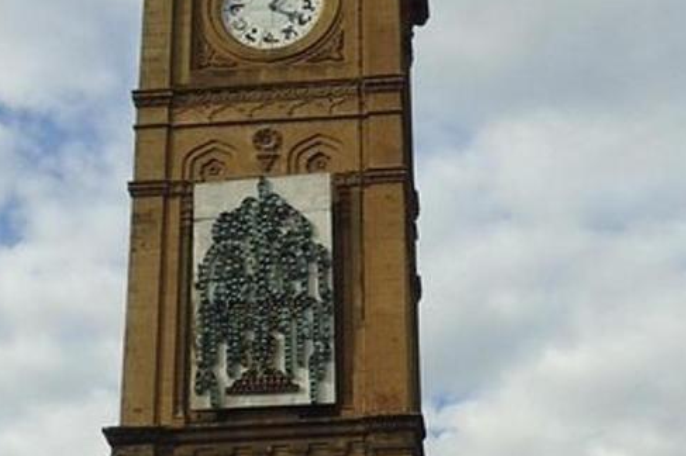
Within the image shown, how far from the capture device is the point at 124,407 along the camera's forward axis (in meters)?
40.1

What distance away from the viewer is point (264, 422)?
3963 cm

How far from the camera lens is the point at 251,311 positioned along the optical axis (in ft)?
133

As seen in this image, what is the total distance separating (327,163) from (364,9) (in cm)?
408

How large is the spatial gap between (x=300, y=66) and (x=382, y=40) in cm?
192

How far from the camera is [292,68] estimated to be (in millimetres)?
43716

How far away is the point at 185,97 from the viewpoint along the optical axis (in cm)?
4355

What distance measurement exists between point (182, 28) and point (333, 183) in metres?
5.66

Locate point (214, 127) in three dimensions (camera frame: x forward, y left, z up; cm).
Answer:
(4310, 281, 221)

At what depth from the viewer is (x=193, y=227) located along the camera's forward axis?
41.8 m

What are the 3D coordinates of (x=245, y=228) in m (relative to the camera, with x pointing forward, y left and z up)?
(41.44, 2.05, -0.01)

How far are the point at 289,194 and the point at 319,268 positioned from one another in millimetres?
1895

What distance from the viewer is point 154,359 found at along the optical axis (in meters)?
40.5

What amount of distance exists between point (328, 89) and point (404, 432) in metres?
8.33

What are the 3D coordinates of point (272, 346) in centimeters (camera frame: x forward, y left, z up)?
(4022, 144, -242)

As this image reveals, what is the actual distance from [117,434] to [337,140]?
8052 millimetres

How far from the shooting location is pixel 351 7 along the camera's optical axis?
4430 cm

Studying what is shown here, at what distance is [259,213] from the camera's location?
41546mm
